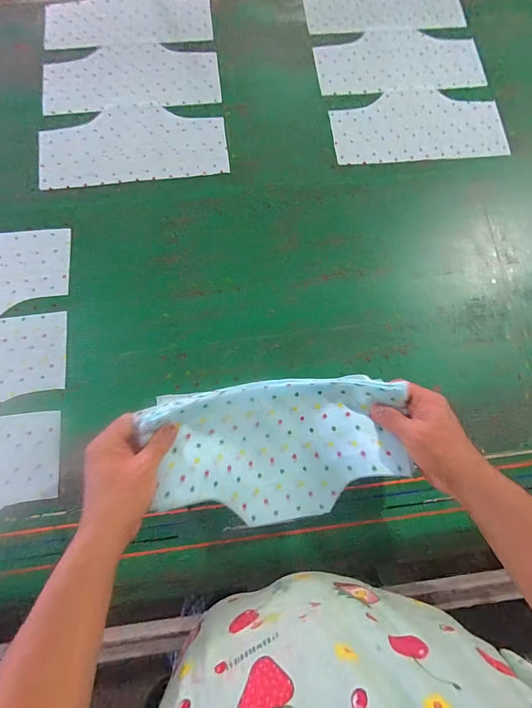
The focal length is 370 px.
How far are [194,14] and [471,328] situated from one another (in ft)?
2.722

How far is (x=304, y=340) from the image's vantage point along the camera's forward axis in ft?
1.886

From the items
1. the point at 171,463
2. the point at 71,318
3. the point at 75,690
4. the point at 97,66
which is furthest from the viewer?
the point at 97,66

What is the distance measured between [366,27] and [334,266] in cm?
56.9

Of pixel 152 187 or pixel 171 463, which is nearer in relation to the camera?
pixel 171 463

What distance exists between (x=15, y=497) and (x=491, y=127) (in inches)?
39.77

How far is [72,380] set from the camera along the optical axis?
1.800 ft

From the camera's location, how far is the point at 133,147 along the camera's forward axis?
66.0cm

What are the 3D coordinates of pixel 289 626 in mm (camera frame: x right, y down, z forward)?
(21, 238, 321)

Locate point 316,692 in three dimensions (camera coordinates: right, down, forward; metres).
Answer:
(0.035, 0.240, 0.260)

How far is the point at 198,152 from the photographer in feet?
2.165

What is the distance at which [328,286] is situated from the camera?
59.4cm

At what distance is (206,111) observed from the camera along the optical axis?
689 millimetres

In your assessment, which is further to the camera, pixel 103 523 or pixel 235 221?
pixel 235 221

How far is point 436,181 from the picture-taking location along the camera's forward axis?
667 millimetres

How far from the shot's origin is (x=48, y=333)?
1.865 feet

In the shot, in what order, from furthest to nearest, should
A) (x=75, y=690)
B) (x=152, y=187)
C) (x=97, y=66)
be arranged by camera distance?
1. (x=97, y=66)
2. (x=152, y=187)
3. (x=75, y=690)

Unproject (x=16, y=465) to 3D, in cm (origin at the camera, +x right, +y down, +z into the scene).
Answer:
(-35.4, 15.8, 52.2)

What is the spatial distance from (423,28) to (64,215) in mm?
825

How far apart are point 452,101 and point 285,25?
377 mm

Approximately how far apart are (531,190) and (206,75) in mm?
639

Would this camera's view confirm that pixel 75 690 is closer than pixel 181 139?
Yes

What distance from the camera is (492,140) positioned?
0.686 meters
